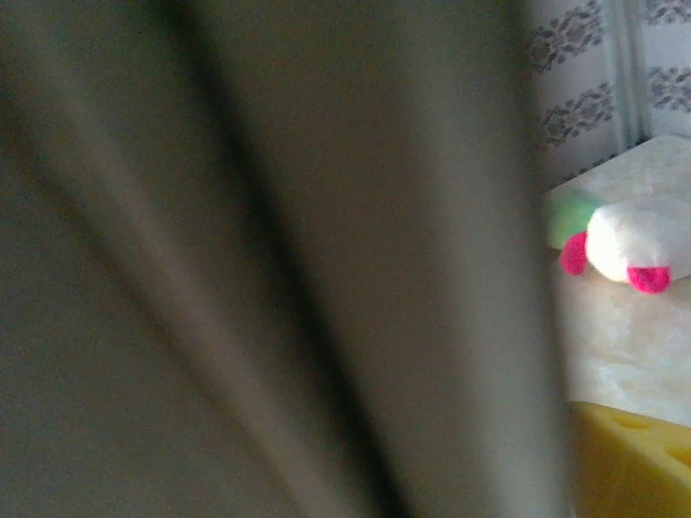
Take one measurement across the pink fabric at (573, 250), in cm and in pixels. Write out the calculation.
Physical size ≈ 4.6 cm
Opposite edges: (573, 236), (573, 274)
Size in the image = 274 − 236 = 38 px
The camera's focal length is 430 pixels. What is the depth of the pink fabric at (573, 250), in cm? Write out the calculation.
Depth = focal length × physical size / size in the image = 430 × 4.6 / 38 = 52.1 cm
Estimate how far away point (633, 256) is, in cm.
43.9
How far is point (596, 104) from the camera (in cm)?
73.0
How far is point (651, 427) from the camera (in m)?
0.08
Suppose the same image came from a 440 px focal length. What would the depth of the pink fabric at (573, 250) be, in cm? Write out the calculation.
Depth = focal length × physical size / size in the image = 440 × 4.6 / 38 = 53.3 cm
